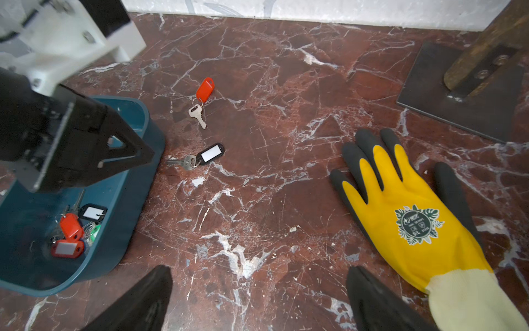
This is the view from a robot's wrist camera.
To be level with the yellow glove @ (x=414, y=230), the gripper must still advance 9.6 centimetres.
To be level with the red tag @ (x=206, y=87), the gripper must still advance 30.5 centimetres.
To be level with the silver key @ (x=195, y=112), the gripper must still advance 28.1 centimetres.
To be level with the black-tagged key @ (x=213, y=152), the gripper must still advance 21.7 centimetres.
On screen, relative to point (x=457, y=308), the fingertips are higher.
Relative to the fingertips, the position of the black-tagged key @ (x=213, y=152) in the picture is higher.
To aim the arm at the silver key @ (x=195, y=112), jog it 11.7 centimetres left and 2.0 centimetres up.
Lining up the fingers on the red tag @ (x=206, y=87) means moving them 9.9 centimetres left and 5.6 centimetres up.
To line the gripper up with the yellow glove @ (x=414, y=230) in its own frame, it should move 17.4 centimetres right and 6.4 centimetres down.
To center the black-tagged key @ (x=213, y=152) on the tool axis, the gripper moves 7.5 centimetres left and 2.7 centimetres down.
